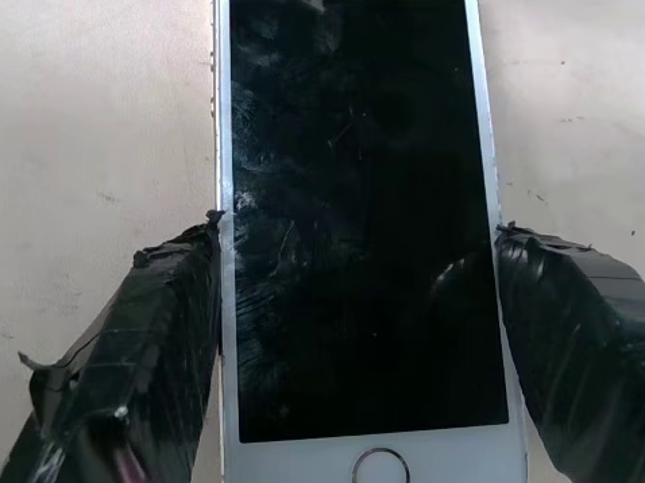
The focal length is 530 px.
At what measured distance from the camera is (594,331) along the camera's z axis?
0.068 metres

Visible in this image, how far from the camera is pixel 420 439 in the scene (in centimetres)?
9.2

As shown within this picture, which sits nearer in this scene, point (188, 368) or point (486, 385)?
point (188, 368)

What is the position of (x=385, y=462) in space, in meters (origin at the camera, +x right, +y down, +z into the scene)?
(0.010, 0.037, 0.091)

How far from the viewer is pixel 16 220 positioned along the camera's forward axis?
10.2 centimetres

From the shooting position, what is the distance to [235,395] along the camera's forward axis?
0.092 m

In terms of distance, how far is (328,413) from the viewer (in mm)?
92

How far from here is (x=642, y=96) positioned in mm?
124

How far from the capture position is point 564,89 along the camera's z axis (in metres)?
0.120

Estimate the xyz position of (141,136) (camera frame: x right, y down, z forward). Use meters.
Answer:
(-0.037, -0.021, 0.106)

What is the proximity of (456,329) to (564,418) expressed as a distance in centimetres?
2.4

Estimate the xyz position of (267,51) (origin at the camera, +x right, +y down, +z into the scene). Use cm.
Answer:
(-1.1, -3.8, 10.3)

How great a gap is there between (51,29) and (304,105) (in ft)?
0.187

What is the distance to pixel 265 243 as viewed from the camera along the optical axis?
0.317 ft

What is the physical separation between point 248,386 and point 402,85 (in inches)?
2.50

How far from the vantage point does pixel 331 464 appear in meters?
0.091

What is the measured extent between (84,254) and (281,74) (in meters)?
0.052

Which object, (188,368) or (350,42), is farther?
(350,42)

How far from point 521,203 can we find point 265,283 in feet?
0.197
